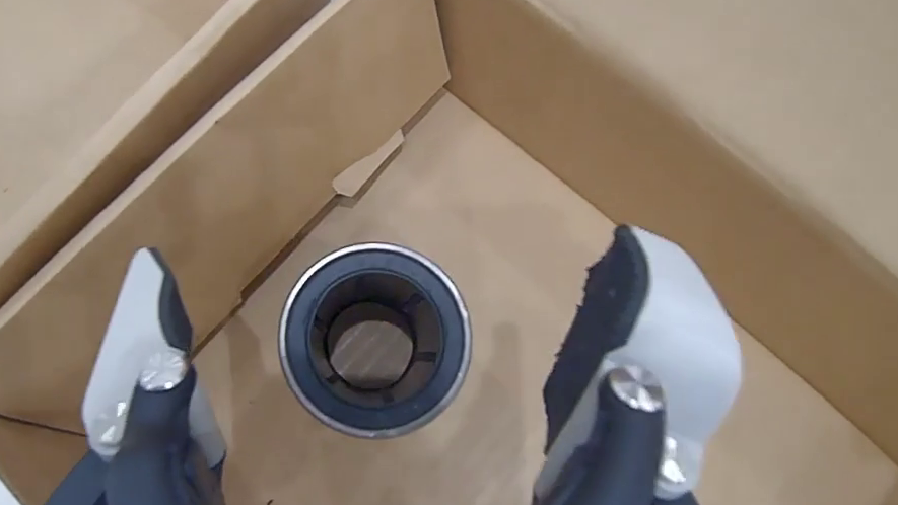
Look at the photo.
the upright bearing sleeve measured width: 5.0cm
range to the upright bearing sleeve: 11.9cm
